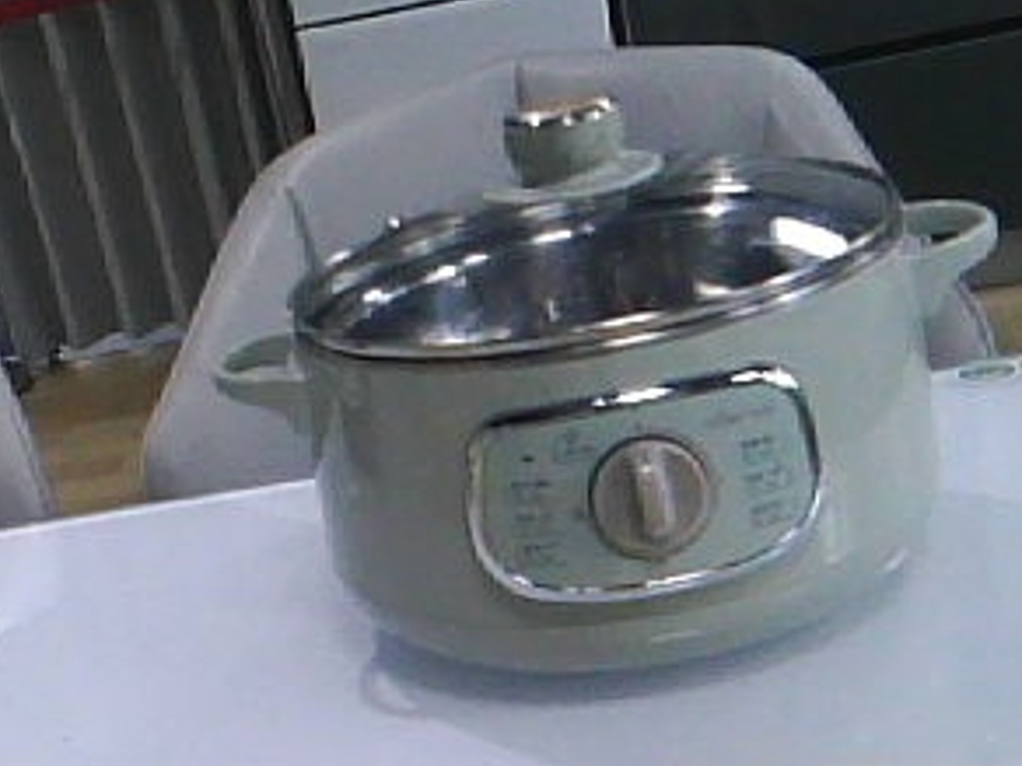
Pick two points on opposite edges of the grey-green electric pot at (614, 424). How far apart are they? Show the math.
True span ≈ 17.7 cm
Opposite edges: (583, 193), (685, 654)
Span in the image = sqrt((685 - 583)^2 + (654 - 193)^2) = 472 px
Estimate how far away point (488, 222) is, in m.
0.674
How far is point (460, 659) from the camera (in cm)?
64.4
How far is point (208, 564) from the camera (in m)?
0.828
